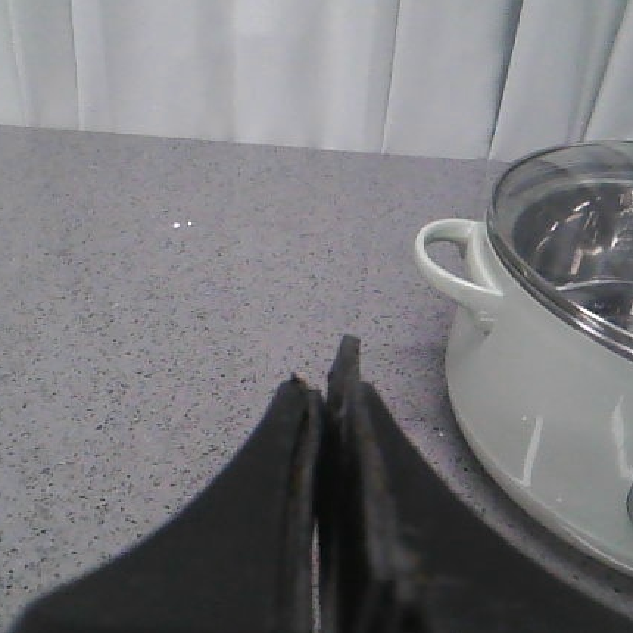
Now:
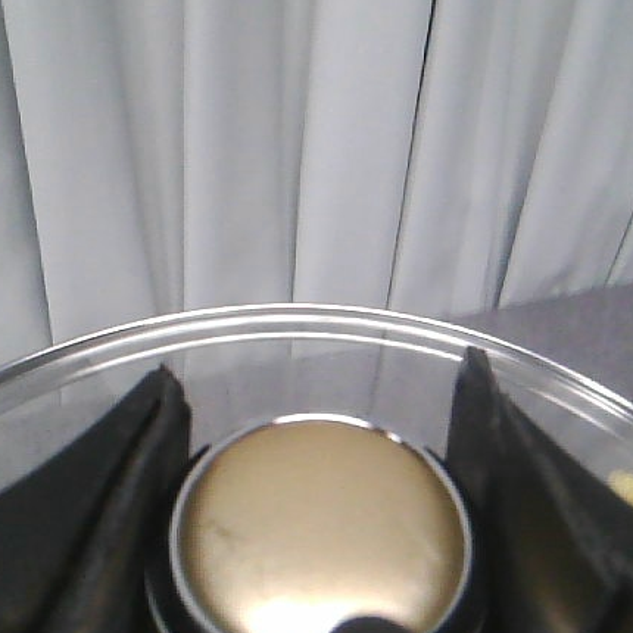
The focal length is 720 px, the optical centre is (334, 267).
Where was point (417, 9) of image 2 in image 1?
out of view
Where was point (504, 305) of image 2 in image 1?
out of view
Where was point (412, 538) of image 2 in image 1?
out of view
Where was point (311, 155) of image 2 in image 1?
out of view
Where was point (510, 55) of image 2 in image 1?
out of view
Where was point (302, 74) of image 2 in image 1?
out of view
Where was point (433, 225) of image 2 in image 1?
out of view
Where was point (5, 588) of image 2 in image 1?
on the gripper
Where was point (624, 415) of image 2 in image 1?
out of view
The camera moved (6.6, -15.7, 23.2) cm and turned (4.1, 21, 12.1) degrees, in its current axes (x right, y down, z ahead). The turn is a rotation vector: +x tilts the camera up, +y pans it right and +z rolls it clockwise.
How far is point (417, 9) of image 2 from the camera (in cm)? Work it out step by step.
In image 1: out of view, so can't triangulate
Estimated depth ≈ 52.2 cm
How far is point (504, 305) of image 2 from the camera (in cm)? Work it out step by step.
In image 1: out of view, so can't triangulate
Estimated depth ≈ 71.9 cm
